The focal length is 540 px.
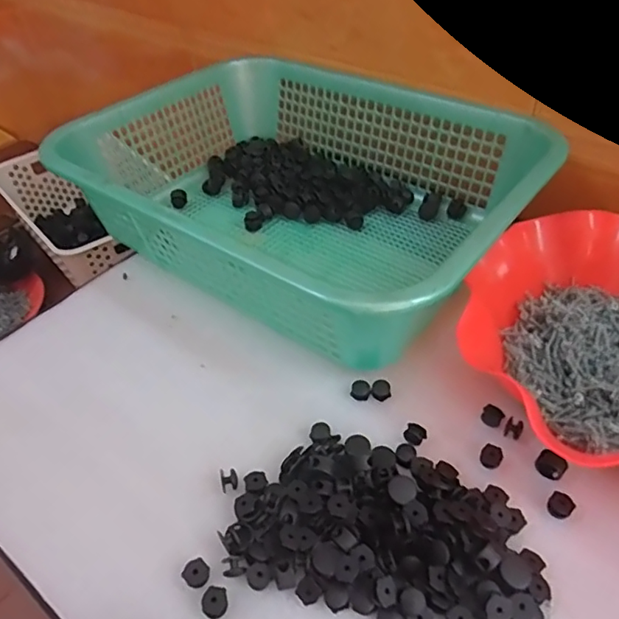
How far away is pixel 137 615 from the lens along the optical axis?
0.288 meters

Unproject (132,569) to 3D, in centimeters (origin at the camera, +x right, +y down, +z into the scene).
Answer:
(-10.1, 14.9, 30.8)

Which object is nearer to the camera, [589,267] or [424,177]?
[589,267]

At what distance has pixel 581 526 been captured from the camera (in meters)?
0.312

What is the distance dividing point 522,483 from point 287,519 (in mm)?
146

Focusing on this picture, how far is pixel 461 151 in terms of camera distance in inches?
20.30

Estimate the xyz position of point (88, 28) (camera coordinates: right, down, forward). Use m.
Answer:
(-0.597, -0.758, 1.450)

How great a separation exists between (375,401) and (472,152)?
27.2 centimetres

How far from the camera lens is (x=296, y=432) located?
367mm

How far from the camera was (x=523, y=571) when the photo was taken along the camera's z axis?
28.0 cm

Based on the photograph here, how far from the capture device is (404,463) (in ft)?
1.106

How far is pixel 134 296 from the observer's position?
1.530 ft

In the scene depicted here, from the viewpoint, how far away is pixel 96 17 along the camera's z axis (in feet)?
4.672

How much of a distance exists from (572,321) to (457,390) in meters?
0.097

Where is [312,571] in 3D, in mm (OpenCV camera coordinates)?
(2, 142, 291)

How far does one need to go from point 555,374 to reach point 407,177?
276mm

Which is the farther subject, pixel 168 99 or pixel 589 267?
pixel 168 99

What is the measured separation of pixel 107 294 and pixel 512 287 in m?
0.336

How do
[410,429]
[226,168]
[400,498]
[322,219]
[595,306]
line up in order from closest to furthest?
1. [400,498]
2. [410,429]
3. [595,306]
4. [322,219]
5. [226,168]

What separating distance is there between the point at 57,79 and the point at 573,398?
1.642 metres

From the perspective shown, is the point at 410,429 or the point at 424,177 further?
the point at 424,177

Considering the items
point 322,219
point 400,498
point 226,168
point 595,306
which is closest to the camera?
point 400,498

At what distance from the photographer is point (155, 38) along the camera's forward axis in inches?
59.61
